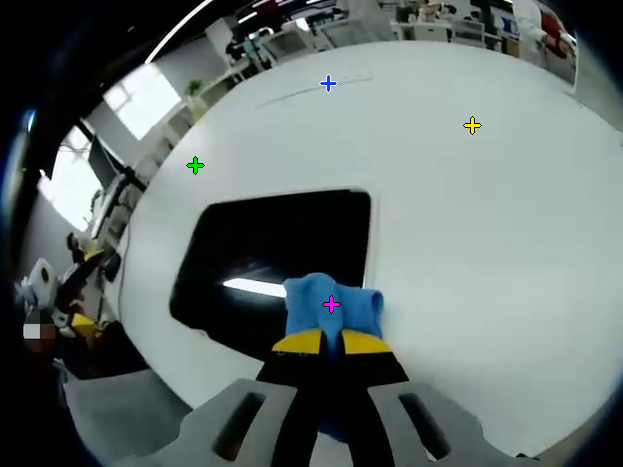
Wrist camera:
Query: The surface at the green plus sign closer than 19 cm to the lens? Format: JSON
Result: {"result": false}
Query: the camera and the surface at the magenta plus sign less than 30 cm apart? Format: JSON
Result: {"result": true}
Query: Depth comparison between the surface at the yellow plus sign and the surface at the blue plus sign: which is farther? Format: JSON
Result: {"result": "surface at the blue plus sign"}
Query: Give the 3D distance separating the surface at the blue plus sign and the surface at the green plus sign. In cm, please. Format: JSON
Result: {"result_cm": 35.4}
